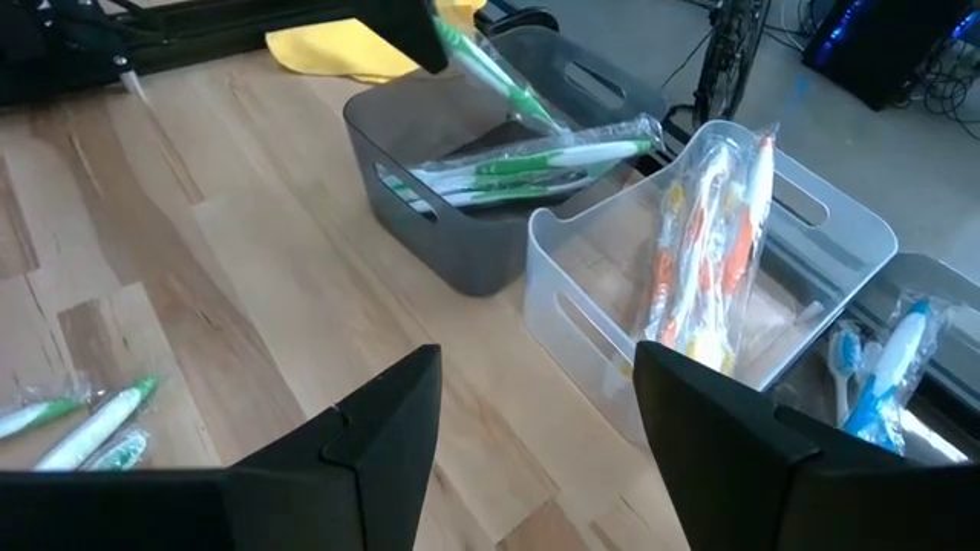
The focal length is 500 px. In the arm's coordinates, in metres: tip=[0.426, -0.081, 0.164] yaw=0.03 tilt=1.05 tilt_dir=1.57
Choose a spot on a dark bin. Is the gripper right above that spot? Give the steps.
Dark bin: pixel (423, 117)
Spot straight below the gripper: (502, 537)
Offset right in the image ≈ -0.066 m
Offset up in the image ≈ 0.299 m
Image right, in the arm's axes = (cos(yaw), sin(yaw)) = (cos(0.03), sin(0.03)) = (1.000, 0.030)
Image up, in the arm's axes = (-sin(yaw), cos(yaw)) = (-0.030, 1.000)
Move = offset right * image right + offset up * image up = -0.066 * (1.000, 0.030) + 0.299 * (-0.030, 1.000) = (-0.075, 0.297) m
Goal = tip + move = (0.426, -0.081) + (-0.075, 0.297) = (0.351, 0.216) m
Distance to move = sqrt((-0.075)^2 + 0.297^2) = 0.306 m
Lined up (within 0.02 m)? 0.306 >= 0.02, so no
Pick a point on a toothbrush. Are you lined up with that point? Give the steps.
Toothbrush: pixel (899, 351)
Spot straight below the gripper: (502, 537)
Offset right in the image ≈ 0.218 m
Offset up in the image ≈ 0.087 m
Image right, in the arm's axes = (cos(yaw), sin(yaw)) = (cos(0.03), sin(0.03)) = (1.000, 0.030)
Image up, in the arm's axes = (-sin(yaw), cos(yaw)) = (-0.030, 1.000)
Move = offset right * image right + offset up * image up = 0.218 * (1.000, 0.030) + 0.087 * (-0.030, 1.000) = (0.215, 0.094) m
Goal = tip + move = (0.426, -0.081) + (0.215, 0.094) = (0.641, 0.013) m
Distance to move = sqrt(0.215^2 + 0.094^2) = 0.235 m
Lined up (within 0.02 m)? 0.235 >= 0.02, so no
